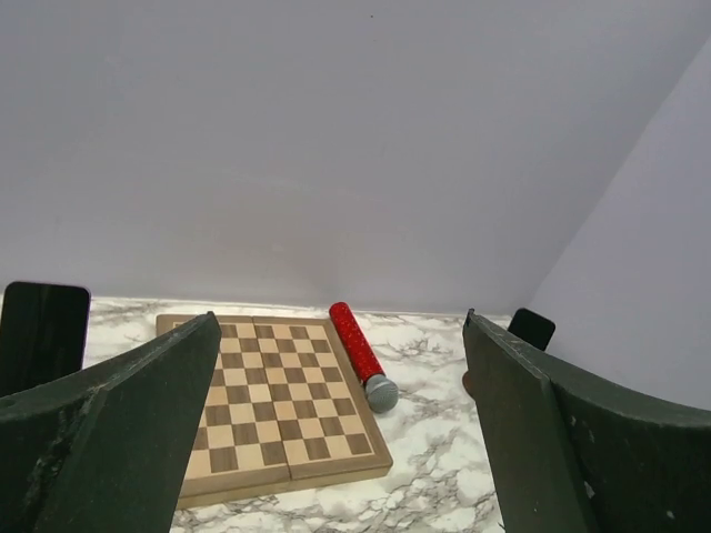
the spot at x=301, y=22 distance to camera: 54.9cm
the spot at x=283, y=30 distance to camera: 54.7cm
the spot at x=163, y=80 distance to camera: 53.4cm
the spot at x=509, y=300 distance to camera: 105.6cm
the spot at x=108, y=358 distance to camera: 58.6cm
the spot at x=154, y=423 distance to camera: 10.4cm
